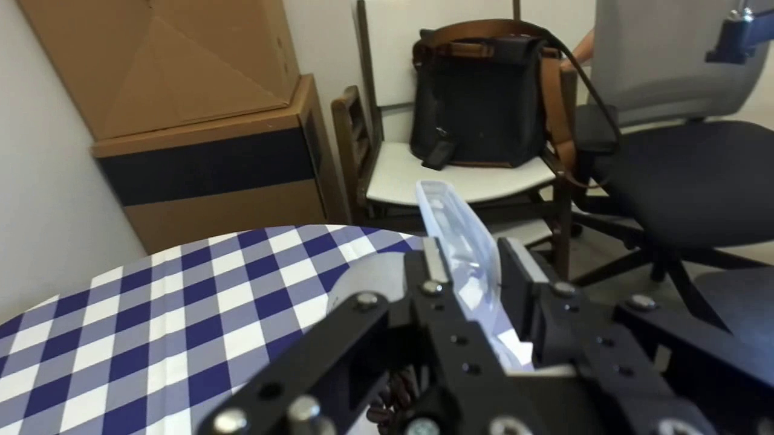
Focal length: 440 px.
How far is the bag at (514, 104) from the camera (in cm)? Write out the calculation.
Actual span ≈ 35.1 cm
Edge pixels: (507, 166), (524, 22)
Apparent span = √((524 - 507)² + (166 - 22)²) = 145 px
Distance from the camera = focal length · actual span / apparent span = 440 · 35.1 / 145 = 106.5 cm
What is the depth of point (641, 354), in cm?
9.5
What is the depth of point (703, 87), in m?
1.250
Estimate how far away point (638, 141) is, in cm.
131.4
